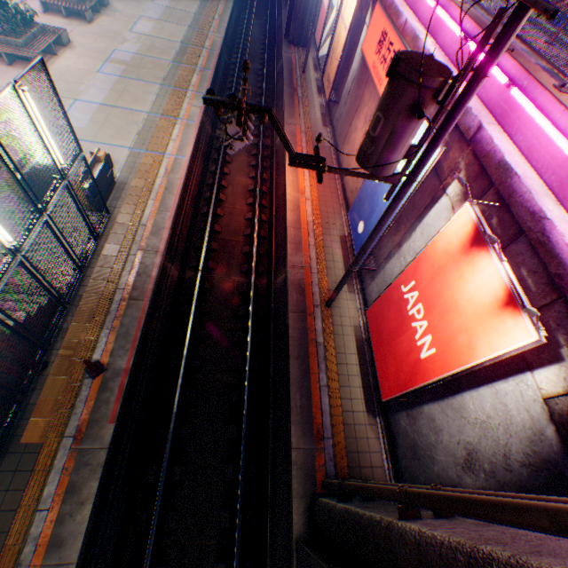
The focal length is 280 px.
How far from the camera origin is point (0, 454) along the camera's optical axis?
629 centimetres

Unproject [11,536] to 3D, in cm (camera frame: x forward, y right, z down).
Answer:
(575, -550, 511)

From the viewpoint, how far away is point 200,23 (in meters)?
21.6

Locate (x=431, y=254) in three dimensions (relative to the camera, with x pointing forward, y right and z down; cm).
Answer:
(591, 308, -62)

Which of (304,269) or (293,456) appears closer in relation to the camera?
(293,456)

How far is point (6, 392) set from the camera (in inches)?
263

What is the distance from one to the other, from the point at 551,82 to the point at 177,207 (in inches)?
437

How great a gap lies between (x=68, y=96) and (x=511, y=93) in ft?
58.4

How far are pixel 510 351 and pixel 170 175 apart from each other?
504 inches

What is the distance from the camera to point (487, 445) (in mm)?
5004

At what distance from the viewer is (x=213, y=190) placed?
45.8ft

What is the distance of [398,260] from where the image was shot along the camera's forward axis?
8344mm

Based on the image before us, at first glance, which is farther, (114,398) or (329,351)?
(329,351)

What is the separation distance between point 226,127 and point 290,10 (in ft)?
82.4

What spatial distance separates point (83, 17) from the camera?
18.3m

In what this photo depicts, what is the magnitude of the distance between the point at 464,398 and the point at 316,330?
4.69m

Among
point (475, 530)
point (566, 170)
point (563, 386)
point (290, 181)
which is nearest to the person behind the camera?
point (475, 530)

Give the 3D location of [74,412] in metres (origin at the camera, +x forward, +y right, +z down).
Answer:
(7.06, -5.19, 3.19)

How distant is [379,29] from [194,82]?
10826mm

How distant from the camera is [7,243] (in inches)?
231

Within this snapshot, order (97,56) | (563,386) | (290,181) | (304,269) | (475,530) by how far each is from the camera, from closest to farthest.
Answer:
(475,530), (563,386), (304,269), (290,181), (97,56)

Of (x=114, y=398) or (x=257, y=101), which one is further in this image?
(x=257, y=101)

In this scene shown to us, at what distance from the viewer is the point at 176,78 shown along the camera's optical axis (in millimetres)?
16562
